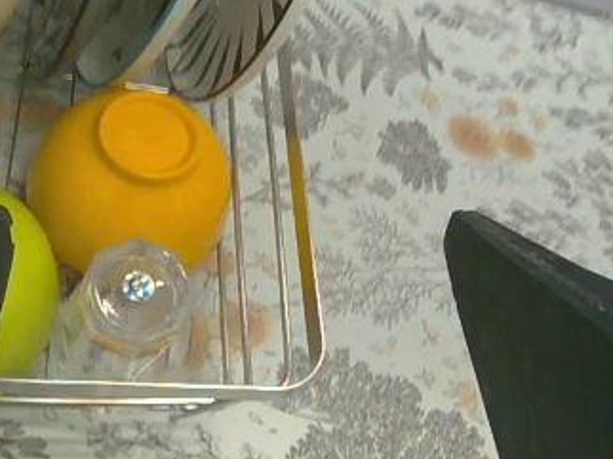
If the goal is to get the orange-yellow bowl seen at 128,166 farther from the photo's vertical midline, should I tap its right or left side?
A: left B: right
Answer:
B
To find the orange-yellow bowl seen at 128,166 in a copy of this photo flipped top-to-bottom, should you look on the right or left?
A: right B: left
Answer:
B
